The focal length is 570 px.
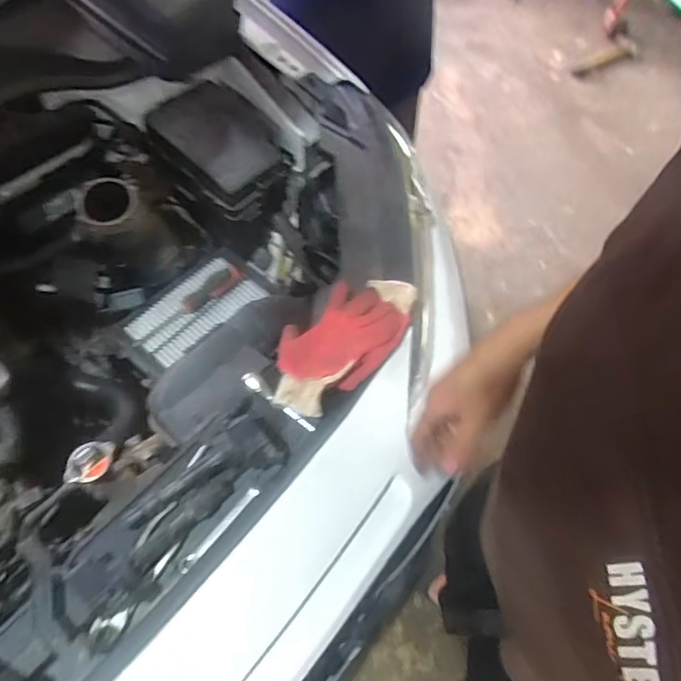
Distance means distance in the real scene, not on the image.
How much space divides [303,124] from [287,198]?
12.9cm

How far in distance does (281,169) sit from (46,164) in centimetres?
37.0

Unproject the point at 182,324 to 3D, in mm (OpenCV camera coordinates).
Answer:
(-248, -25, 900)

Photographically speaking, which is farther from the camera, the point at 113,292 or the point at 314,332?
the point at 113,292

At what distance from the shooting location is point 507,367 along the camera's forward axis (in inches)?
20.66

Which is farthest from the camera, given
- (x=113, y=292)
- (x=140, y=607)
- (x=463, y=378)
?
(x=113, y=292)

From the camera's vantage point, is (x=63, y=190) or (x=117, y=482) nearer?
(x=117, y=482)

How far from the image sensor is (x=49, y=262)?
0.897 m

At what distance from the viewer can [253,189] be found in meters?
0.927

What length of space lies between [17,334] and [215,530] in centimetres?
48.6

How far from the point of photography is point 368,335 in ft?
2.268

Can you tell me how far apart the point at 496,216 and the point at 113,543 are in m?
1.755

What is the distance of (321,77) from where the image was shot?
93.0 cm

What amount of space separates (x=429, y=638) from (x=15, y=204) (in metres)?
1.256

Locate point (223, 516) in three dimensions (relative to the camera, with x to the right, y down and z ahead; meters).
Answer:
(-0.129, 0.195, 0.632)

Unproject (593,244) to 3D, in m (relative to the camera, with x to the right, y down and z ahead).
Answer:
(0.837, -0.317, 1.895)

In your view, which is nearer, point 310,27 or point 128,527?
point 128,527

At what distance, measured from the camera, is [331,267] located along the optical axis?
108.3cm

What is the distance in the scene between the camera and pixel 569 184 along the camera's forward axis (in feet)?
6.893

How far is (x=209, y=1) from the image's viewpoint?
2.875 ft

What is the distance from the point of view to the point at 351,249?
821 mm

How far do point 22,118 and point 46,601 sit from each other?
726 millimetres

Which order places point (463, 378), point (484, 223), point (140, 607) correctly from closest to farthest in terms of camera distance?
point (463, 378) < point (140, 607) < point (484, 223)
